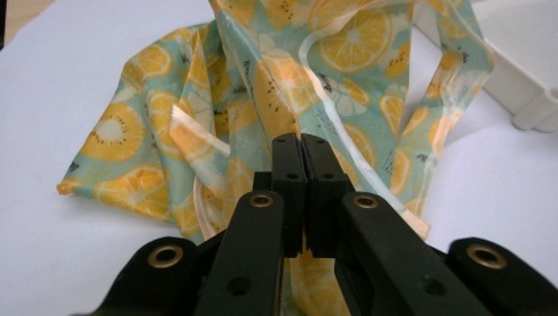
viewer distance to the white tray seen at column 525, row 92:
0.237 m.
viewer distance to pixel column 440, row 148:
0.201 m.
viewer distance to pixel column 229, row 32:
0.144 m.
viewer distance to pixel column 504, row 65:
0.245 m.
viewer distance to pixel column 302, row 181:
0.082 m.
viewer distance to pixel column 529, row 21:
0.345 m.
